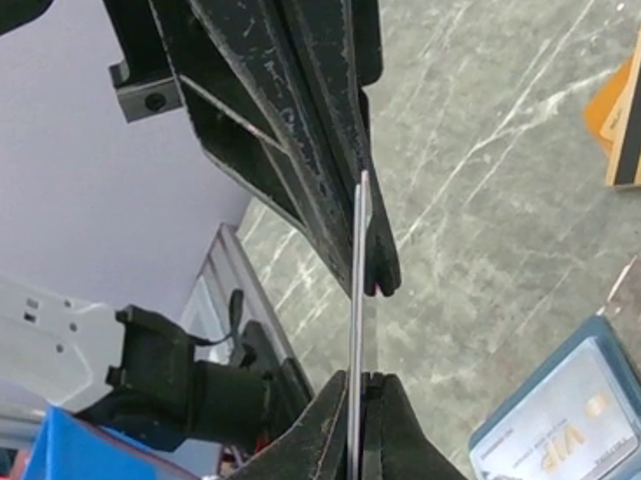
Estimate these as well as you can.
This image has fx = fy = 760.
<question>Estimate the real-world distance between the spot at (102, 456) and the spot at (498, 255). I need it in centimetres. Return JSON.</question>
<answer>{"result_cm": 50.9}</answer>
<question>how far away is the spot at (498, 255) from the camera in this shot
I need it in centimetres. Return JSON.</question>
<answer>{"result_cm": 42.3}</answer>
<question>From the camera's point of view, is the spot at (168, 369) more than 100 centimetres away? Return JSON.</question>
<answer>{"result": false}</answer>
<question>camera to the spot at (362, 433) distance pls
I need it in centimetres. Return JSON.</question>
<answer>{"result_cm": 10.6}</answer>
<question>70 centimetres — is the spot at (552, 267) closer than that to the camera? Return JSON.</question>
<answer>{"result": true}</answer>
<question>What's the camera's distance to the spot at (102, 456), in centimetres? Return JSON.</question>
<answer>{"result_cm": 76.3}</answer>
